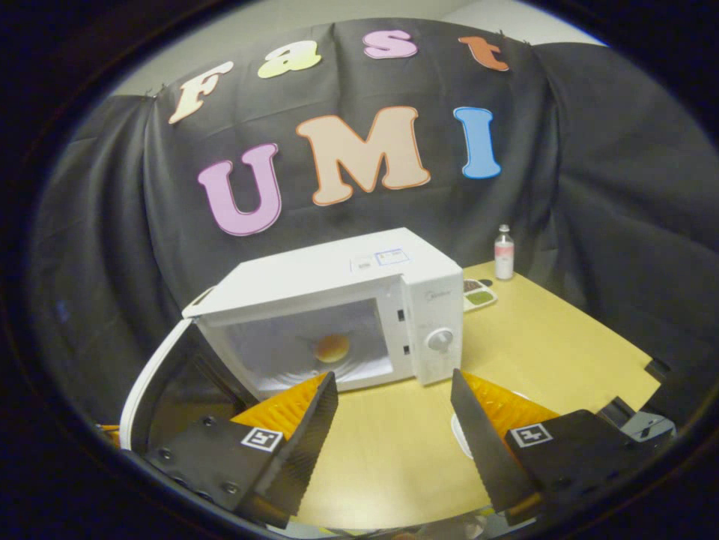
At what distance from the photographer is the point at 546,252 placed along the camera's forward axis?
2.565ft

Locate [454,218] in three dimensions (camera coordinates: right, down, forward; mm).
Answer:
(313, -197, 734)

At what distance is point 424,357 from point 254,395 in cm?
34.2

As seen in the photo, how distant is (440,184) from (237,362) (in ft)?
2.472

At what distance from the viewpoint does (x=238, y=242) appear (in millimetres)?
729

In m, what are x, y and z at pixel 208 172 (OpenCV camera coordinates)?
(-0.518, -0.366, 0.616)

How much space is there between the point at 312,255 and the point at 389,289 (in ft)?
0.706

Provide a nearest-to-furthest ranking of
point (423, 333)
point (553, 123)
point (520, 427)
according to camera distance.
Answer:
point (520, 427)
point (423, 333)
point (553, 123)

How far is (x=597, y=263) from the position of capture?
564 millimetres

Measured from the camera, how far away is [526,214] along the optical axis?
72.8cm

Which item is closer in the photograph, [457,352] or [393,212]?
[457,352]

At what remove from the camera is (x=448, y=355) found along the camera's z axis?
34.6 centimetres

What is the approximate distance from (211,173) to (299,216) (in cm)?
37.3

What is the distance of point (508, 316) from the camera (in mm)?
498

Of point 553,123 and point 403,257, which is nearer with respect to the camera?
point 403,257

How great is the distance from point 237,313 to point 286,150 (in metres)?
0.556

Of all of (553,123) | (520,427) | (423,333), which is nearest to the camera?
(520,427)

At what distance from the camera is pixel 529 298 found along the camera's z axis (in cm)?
53.6

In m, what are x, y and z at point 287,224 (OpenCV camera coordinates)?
(-0.228, -0.159, 0.711)

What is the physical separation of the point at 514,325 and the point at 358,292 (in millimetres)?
403

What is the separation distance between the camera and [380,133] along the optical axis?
1.965 ft

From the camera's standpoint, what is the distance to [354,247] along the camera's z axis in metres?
0.471

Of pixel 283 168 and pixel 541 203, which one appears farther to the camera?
pixel 541 203
